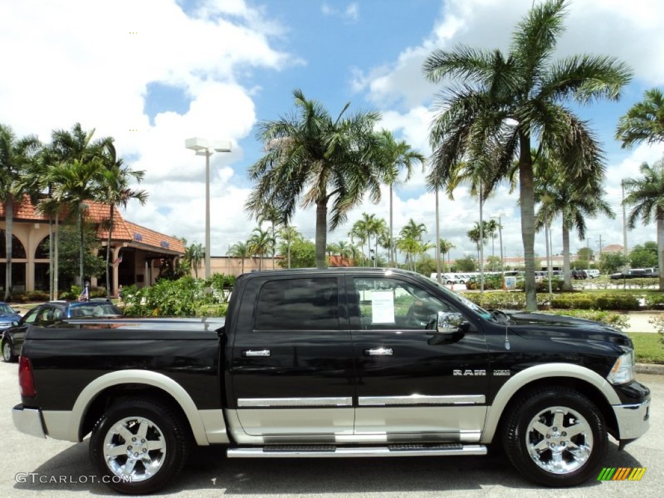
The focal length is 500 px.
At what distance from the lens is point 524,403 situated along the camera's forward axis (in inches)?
166

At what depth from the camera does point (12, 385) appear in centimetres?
913

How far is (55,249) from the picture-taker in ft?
93.2

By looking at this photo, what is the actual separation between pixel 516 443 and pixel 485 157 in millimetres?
11581

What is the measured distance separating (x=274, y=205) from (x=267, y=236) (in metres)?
54.0

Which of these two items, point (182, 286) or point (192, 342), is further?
point (182, 286)

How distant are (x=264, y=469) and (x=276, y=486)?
41 cm

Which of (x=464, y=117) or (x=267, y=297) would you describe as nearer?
(x=267, y=297)

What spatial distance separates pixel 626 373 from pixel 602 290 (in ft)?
123

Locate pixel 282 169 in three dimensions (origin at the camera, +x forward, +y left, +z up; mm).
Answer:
(17297, 1711, 2739)

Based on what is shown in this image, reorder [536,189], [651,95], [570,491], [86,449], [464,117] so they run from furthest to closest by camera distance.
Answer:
[536,189]
[651,95]
[464,117]
[86,449]
[570,491]

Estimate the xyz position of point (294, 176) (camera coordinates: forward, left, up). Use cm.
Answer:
(1761, 131, 256)

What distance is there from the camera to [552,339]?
4.30m

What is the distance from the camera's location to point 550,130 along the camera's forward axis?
14.0 metres

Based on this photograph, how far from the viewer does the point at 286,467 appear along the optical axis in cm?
475

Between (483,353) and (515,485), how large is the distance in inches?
45.6

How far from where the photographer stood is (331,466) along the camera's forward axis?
4.76 meters

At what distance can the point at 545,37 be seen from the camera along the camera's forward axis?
47.8 feet

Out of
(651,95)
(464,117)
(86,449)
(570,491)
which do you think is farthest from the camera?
(651,95)

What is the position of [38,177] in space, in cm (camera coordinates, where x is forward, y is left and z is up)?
(2891, 1691, 413)

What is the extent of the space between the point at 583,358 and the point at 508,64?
12812 millimetres

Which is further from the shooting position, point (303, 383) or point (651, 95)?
point (651, 95)

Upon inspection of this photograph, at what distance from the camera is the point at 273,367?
4203 millimetres
